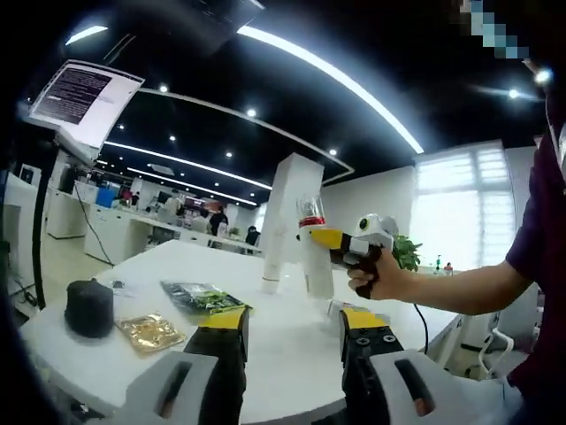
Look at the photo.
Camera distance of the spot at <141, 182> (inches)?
171.6 in
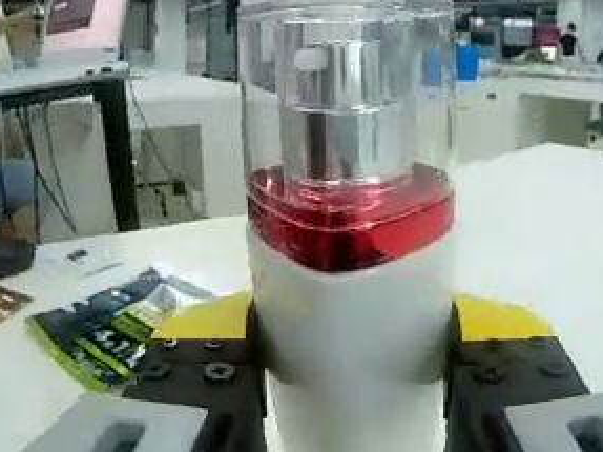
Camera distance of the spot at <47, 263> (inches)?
16.2 in
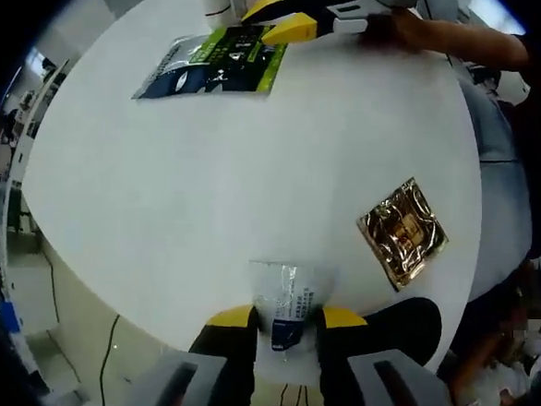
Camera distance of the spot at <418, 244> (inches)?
4.4 in
